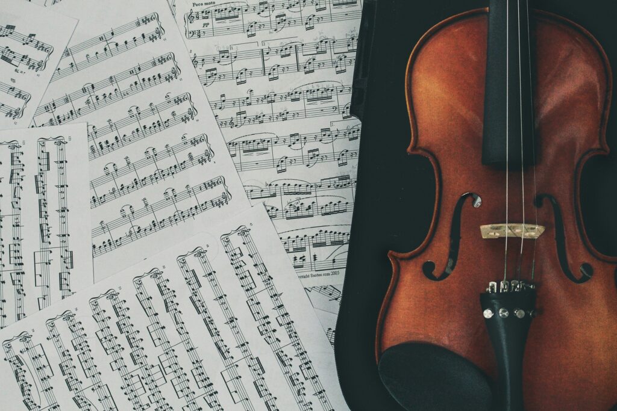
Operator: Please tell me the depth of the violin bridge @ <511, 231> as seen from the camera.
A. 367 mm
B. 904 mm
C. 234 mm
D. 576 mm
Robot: D
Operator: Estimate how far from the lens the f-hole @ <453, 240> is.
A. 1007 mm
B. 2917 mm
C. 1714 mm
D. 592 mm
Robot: D
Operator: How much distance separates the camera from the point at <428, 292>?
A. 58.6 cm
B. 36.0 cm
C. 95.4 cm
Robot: A
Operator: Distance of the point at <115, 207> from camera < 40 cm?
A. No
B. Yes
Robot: A
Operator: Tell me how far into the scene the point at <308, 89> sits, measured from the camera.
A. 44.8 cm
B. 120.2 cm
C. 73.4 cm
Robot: C
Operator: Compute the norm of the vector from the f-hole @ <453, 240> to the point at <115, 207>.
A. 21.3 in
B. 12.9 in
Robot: B
